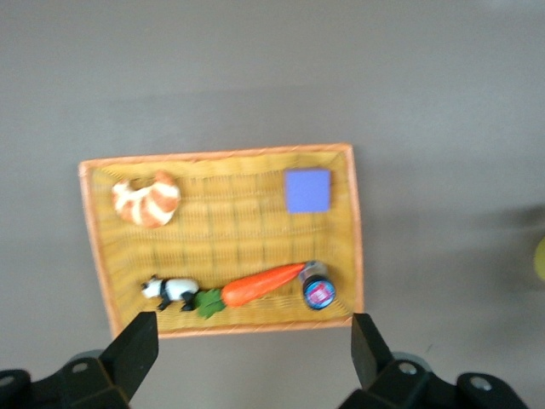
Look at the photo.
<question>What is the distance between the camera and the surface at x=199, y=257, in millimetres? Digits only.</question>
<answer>557</answer>
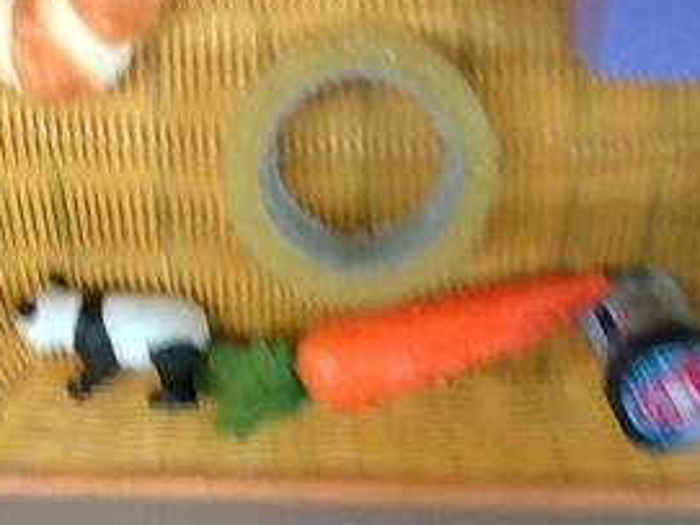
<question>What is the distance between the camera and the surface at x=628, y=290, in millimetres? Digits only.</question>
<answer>441</answer>
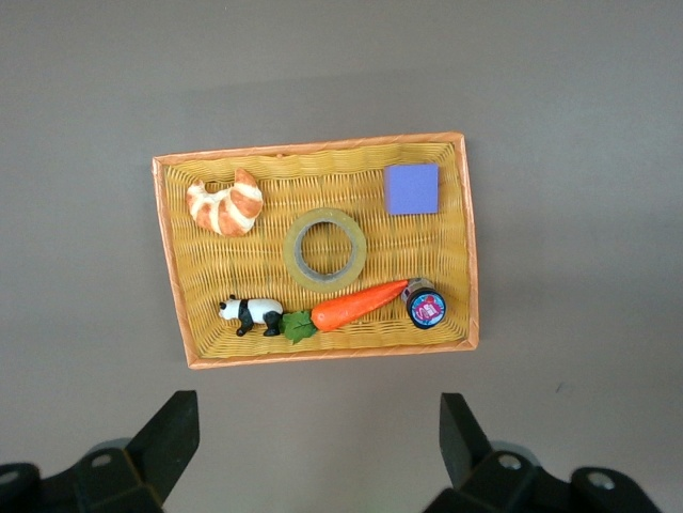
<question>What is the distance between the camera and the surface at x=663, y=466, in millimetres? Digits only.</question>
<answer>645</answer>
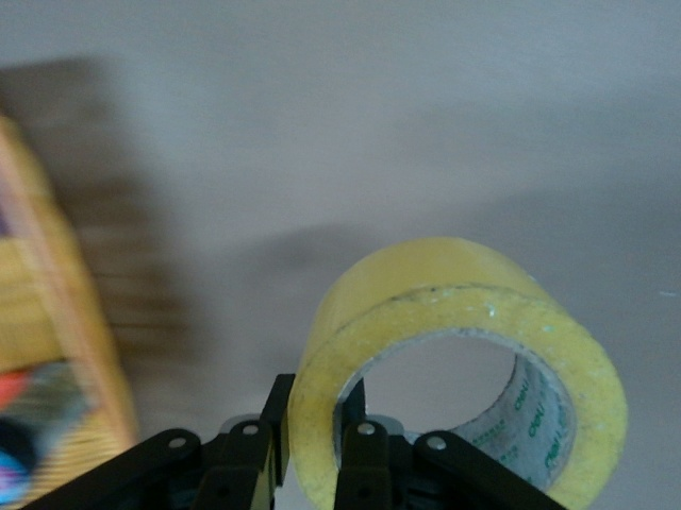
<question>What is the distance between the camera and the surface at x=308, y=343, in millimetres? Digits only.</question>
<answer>149</answer>
